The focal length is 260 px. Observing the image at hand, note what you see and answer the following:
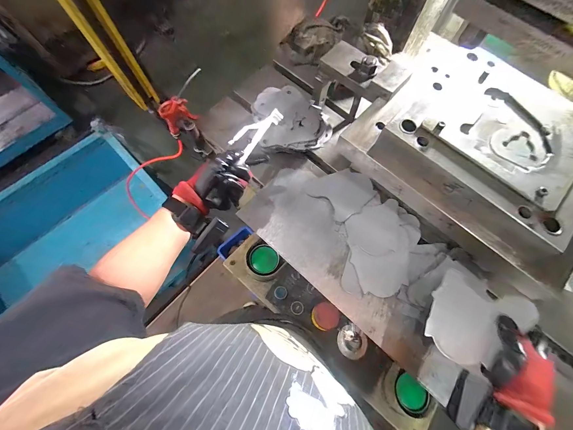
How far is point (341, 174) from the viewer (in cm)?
62.3

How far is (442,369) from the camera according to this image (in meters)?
0.486

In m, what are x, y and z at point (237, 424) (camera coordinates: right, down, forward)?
(-0.038, 0.162, 0.197)

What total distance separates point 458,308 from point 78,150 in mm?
1572

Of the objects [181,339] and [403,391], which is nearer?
[181,339]

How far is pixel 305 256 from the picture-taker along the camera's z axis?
56.7 centimetres

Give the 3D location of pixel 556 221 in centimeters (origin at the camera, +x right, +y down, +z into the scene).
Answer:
(40.6, 1.0, 38.4)

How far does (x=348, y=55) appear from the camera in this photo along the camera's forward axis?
567mm

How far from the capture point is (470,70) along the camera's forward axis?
481 millimetres

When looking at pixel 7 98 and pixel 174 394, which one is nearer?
pixel 174 394

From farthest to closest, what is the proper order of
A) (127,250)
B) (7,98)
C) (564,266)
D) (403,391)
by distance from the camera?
1. (7,98)
2. (403,391)
3. (564,266)
4. (127,250)

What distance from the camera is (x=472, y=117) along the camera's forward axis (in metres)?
0.445

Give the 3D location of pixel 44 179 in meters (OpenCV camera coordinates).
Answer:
(-1.141, -0.169, 1.202)

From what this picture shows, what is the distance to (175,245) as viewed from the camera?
15.81 inches

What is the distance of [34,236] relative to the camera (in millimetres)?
1316

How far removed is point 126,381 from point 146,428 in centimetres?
3.4

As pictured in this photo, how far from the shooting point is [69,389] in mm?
160

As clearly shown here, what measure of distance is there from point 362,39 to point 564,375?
875 mm

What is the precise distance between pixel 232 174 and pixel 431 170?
1.098 feet

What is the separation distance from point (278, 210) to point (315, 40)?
0.497m

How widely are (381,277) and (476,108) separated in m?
0.355

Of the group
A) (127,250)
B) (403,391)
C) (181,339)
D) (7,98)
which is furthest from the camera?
(7,98)

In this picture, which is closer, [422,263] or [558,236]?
[558,236]
